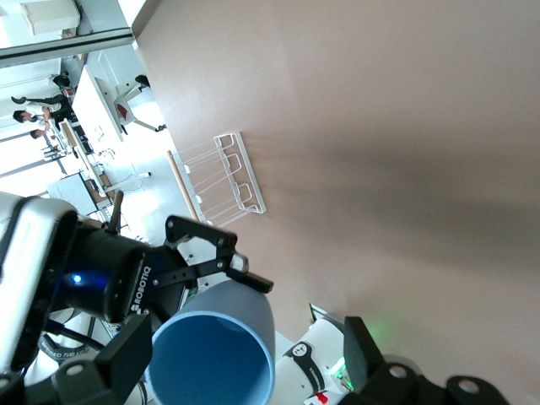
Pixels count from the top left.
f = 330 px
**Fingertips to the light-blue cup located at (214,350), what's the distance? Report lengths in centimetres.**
Measured from the fingertips, the light-blue cup located at (214,350) is 12.3 centimetres away.

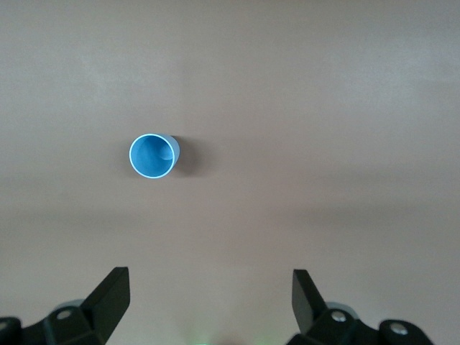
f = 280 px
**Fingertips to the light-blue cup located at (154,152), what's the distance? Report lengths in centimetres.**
Measured from the fingertips, the light-blue cup located at (154,152) is 44.8 centimetres away.

